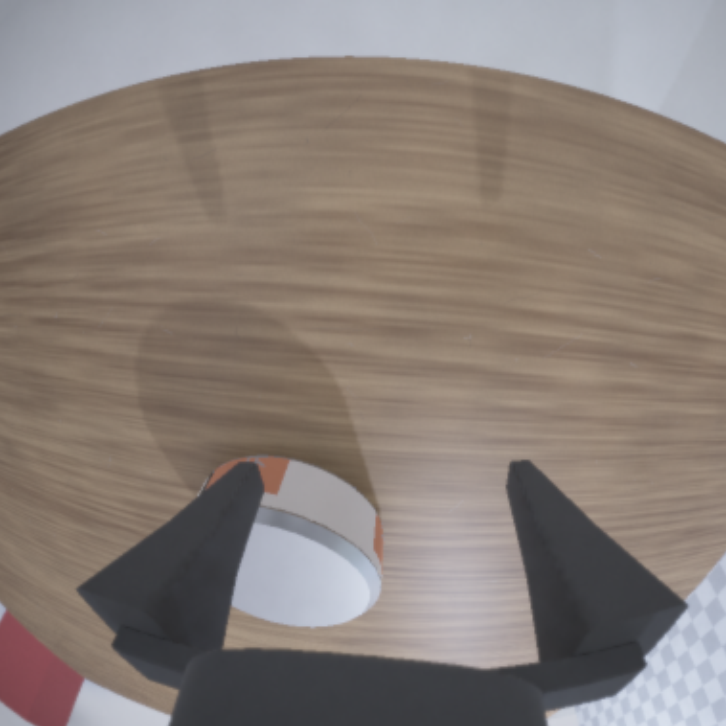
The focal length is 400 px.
The camera sees the can near column 307, row 546 at a depth of 12.1 centimetres.
The sideways and vertical offset from the gripper's axis to the can near column 307, row 546 is 2.8 centimetres to the left and 3.4 centimetres down.
The camera depth at point column 83, row 204 is 9.8 centimetres.
The gap between the jaw tips and point column 686, row 255 is about 12.5 centimetres.
